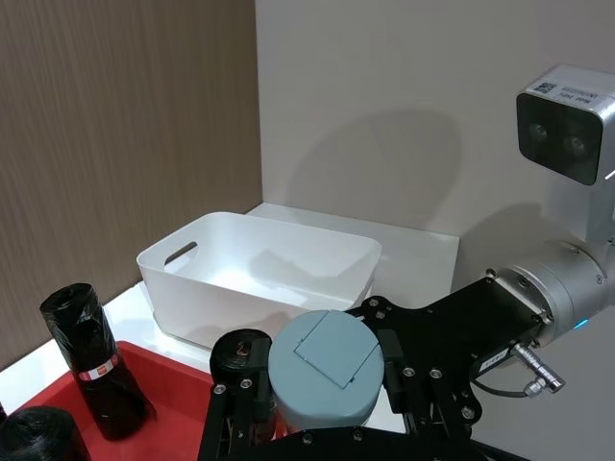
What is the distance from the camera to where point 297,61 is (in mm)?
808

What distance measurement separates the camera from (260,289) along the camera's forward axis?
2.057 feet

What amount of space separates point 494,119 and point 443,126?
0.090 meters

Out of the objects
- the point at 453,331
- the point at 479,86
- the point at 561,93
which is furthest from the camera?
the point at 479,86

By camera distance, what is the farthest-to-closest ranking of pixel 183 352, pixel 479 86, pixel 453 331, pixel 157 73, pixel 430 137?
pixel 430 137
pixel 479 86
pixel 157 73
pixel 183 352
pixel 453 331

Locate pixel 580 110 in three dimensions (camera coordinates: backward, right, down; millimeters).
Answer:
(-150, 109, -46)

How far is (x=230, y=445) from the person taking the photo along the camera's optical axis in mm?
138

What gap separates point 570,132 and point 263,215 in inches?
30.66

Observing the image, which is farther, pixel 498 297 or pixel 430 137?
pixel 430 137

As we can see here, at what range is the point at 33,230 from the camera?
0.467 metres

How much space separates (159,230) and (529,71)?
2.306 ft

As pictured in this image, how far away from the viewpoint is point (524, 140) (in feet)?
0.617

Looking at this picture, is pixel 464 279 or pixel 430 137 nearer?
pixel 430 137

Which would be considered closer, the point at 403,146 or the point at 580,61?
the point at 580,61

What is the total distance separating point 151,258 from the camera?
510 mm

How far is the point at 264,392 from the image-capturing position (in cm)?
15.6

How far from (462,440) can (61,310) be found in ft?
1.045

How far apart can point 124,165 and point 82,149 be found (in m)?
0.073

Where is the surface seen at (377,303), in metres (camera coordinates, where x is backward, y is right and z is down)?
(-0.236, 0.042, 0.049)

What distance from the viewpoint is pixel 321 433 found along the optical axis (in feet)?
0.421

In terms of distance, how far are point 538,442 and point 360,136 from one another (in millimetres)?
871

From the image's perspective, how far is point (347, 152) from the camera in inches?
32.87

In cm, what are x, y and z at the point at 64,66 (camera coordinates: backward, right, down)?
(-46.7, -30.4, -19.8)
